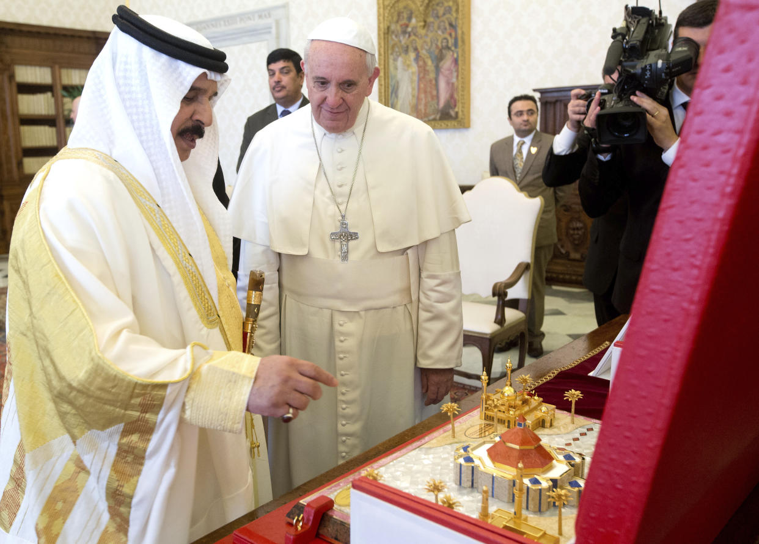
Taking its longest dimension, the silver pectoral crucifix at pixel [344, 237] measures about 0.12 m.
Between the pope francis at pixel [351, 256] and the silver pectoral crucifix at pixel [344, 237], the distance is 0.05 m.
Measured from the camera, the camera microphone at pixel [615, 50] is 2.53 m away.
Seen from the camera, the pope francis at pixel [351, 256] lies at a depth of 2.52 m.
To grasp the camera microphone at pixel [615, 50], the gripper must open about 0.04 m.
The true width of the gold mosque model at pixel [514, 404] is 0.14 m.
